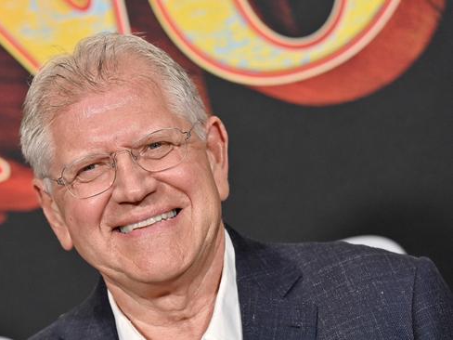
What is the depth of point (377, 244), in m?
5.660
